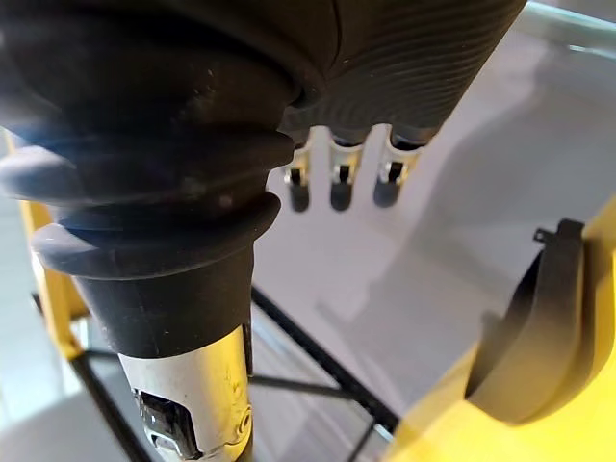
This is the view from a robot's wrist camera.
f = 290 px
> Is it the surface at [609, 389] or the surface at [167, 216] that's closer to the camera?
the surface at [167, 216]
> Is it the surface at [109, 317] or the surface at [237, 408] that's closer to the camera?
the surface at [109, 317]
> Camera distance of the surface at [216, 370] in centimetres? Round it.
7 cm
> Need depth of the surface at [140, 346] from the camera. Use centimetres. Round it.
7 cm
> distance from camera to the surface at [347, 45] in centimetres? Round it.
6 cm
